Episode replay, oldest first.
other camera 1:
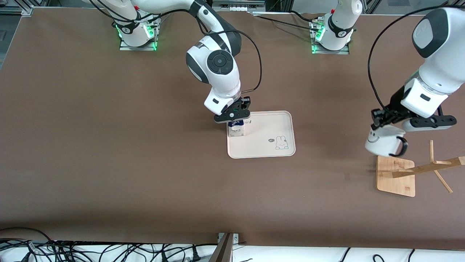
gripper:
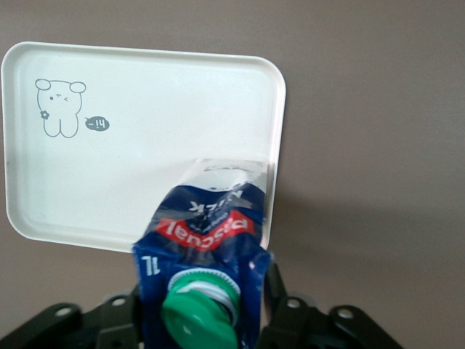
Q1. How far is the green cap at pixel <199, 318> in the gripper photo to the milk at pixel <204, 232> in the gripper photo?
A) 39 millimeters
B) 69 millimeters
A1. A

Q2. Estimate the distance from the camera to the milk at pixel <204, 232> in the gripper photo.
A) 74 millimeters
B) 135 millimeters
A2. B

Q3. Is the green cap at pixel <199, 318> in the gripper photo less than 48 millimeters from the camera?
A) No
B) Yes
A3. A

